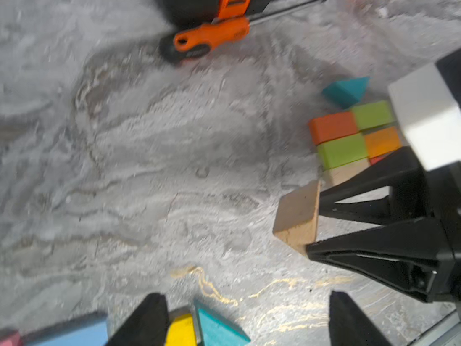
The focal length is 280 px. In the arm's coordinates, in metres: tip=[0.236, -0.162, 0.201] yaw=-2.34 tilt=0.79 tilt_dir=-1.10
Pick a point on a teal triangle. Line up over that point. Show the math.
Teal triangle: pixel (223, 337)
Spot straight below the gripper: (186, 259)
Gap right in the image ≈ 0.032 m
Gap up in the image ≈ -0.059 m
Image right, in the arm's axes = (cos(yaw), sin(yaw)) = (cos(-2.34), sin(-2.34)) = (-0.696, -0.718)
Image up, in the arm's axes = (-sin(yaw), cos(yaw)) = (0.718, -0.696)
Move = gap right × image right + gap up × image up = 0.032 × (-0.696, -0.718) + (-0.059) × (0.718, -0.696) = (-0.065, 0.018) m
New position = tip + move = (0.236, -0.162) + (-0.065, 0.018) = (0.171, -0.144) m
Distance to move = √((-0.065)² + 0.018²) = 0.067 m
Lined up to begin with (within 0.02 m)? 0.067 ≥ 0.02, so no
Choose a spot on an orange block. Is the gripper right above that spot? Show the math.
Orange block: pixel (332, 127)
Spot straight below the gripper: (186, 259)
Gap right in the image ≈ 0.167 m
Gap up in the image ≈ 0.139 m
Image right, in the arm's axes = (cos(yaw), sin(yaw)) = (cos(-2.34), sin(-2.34)) = (-0.696, -0.718)
Image up, in the arm's axes = (-sin(yaw), cos(yaw)) = (0.718, -0.696)
Move = gap right × image right + gap up × image up = 0.167 × (-0.696, -0.718) + 0.139 × (0.718, -0.696) = (-0.016, -0.217) m
New position = tip + move = (0.236, -0.162) + (-0.016, -0.217) = (0.220, -0.379) m
Distance to move = √((-0.016)² + (-0.217)²) = 0.218 m
Lined up (within 0.02 m)? 0.218 ≥ 0.02, so no
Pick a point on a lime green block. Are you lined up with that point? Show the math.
Lime green block: pixel (341, 151)
Spot straight below the gripper: (186, 259)
Gap right in the image ≈ 0.176 m
Gap up in the image ≈ 0.112 m
Image right, in the arm's axes = (cos(yaw), sin(yaw)) = (cos(-2.34), sin(-2.34)) = (-0.696, -0.718)
Image up, in the arm's axes = (-sin(yaw), cos(yaw)) = (0.718, -0.696)
Move = gap right × image right + gap up × image up = 0.176 × (-0.696, -0.718) + 0.112 × (0.718, -0.696) = (-0.042, -0.204) m
New position = tip + move = (0.236, -0.162) + (-0.042, -0.204) = (0.194, -0.366) m
Distance to move = √((-0.042)² + (-0.204)²) = 0.208 m
Lined up (within 0.02 m)? 0.208 ≥ 0.02, so no
